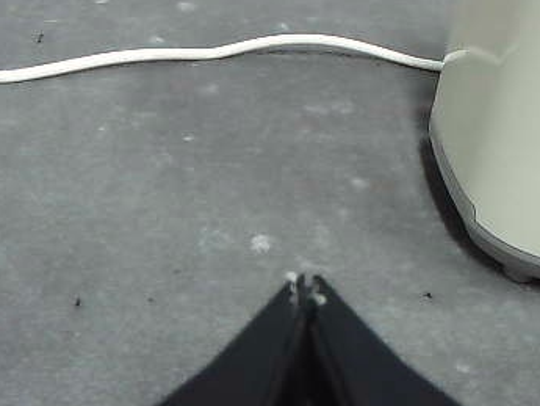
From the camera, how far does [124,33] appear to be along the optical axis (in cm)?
51.0

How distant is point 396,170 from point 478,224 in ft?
0.28

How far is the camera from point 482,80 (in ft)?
1.02

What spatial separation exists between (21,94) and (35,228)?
12.9 cm

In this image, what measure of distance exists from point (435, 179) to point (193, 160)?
134 mm

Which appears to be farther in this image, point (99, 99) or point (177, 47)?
point (177, 47)

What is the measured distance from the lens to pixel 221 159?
0.39 meters

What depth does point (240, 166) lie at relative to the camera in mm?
383

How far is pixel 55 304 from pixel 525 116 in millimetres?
203

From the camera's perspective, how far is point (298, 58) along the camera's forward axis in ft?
1.64

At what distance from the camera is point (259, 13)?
567 mm

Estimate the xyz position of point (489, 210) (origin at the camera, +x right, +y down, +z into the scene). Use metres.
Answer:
(0.097, 0.004, 0.310)

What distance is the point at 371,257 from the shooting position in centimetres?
33.0

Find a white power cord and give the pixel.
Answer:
[108,61]

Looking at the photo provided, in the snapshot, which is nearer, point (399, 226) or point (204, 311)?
point (204, 311)

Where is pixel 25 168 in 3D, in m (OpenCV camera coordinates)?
(-0.123, -0.018, 0.367)

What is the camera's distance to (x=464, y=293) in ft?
1.03

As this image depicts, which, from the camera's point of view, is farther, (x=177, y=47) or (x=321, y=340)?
(x=177, y=47)
